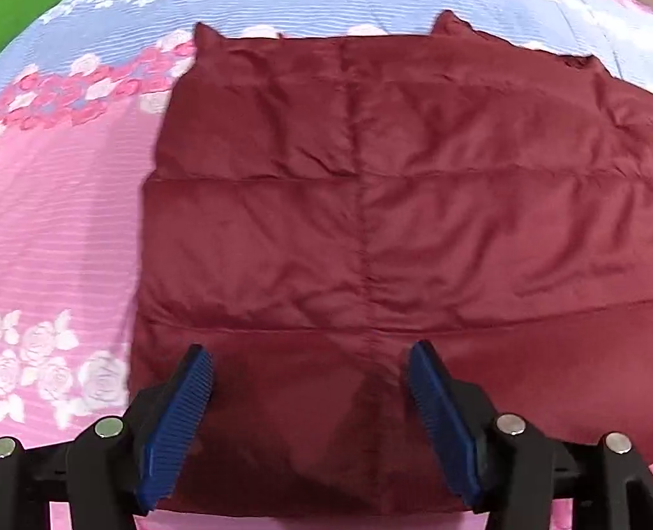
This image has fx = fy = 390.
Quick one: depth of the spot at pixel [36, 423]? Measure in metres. Roughly 0.130 m from the viewpoint.
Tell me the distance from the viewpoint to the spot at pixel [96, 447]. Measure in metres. 0.064 m or so.
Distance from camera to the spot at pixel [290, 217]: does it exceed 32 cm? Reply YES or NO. NO
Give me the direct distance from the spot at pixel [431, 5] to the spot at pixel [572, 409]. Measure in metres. Estimated: 0.417 m.
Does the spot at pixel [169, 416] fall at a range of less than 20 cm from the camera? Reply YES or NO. YES
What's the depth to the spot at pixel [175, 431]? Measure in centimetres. 8.4 cm or so.
